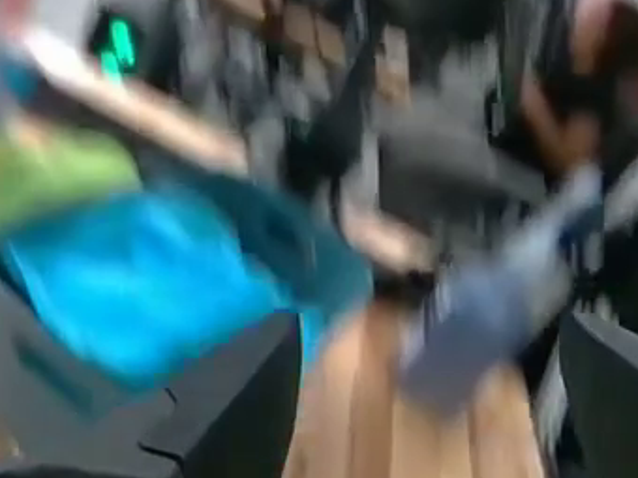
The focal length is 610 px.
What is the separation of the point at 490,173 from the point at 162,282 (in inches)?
78.57

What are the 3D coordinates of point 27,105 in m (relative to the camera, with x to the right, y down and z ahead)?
(-0.317, -0.146, 0.698)

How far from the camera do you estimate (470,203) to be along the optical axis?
7.540 feet

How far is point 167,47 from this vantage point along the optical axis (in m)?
2.073

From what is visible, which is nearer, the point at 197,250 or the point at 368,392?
the point at 197,250

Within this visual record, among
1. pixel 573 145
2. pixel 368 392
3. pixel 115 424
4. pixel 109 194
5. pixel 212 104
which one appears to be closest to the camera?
pixel 115 424

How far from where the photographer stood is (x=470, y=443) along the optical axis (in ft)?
2.009

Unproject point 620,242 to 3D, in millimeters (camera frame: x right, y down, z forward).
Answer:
(352, 4, 677)

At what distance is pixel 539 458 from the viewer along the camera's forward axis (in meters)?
0.646

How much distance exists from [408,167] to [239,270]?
77.84 inches

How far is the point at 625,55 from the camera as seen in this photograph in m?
2.011

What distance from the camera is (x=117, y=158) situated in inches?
26.44

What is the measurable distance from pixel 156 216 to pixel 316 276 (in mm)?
183

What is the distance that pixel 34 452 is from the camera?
1.294ft

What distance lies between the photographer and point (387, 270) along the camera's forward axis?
2.452ft

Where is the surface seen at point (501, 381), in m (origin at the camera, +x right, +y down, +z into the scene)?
(0.228, 0.178, 0.737)

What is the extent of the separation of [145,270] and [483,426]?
0.420 metres

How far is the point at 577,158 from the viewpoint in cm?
215.5

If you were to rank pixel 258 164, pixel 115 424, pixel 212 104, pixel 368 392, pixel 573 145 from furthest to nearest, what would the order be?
pixel 212 104, pixel 573 145, pixel 258 164, pixel 368 392, pixel 115 424

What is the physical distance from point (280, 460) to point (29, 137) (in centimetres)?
66.5

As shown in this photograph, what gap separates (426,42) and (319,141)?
12.11 inches

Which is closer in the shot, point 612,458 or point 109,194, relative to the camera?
point 612,458

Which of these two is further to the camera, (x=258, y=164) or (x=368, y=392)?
(x=258, y=164)
